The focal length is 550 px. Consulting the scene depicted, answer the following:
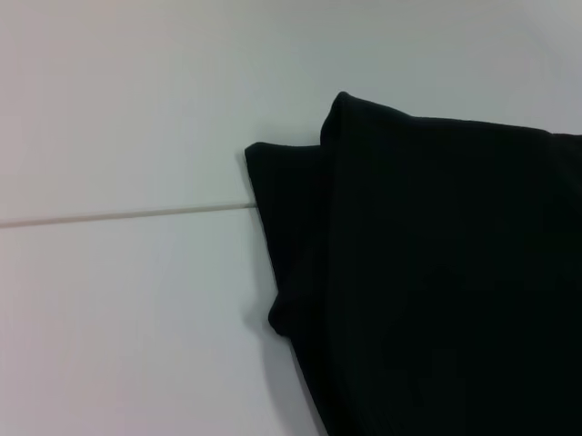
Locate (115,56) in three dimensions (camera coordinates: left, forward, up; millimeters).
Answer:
(114, 378, 112)

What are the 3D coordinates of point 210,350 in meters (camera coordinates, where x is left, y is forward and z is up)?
(0.031, 0.231, -0.053)

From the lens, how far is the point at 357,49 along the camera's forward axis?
0.44 meters

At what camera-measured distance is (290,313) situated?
24.6 centimetres

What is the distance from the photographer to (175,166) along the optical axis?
0.31 m

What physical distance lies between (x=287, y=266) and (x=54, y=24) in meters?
0.26

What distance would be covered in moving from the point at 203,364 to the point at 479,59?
13.91 inches

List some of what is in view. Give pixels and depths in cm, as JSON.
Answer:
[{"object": "shirt", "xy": [436, 272], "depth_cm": 26.9}]

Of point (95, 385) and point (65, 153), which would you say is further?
point (65, 153)

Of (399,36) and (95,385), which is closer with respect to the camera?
(95,385)

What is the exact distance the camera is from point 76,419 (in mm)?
203

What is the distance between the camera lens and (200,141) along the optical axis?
0.33 m

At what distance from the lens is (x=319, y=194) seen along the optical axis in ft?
0.97

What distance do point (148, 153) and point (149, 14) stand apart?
0.539 ft

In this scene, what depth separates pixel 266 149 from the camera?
0.32 m

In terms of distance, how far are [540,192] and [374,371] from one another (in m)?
0.17

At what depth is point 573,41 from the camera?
50.7 cm

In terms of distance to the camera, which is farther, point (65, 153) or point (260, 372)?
point (65, 153)
